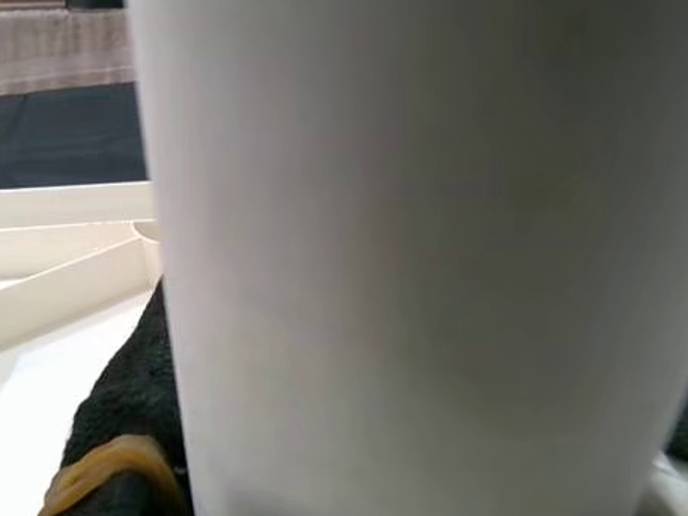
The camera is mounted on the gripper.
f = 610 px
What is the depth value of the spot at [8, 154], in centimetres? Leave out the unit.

49.2

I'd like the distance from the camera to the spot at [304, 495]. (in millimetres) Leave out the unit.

62

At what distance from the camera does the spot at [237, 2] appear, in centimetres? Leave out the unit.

4.2

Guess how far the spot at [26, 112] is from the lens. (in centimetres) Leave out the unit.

57.3

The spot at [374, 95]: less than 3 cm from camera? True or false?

False

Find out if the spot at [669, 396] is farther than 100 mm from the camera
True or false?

False

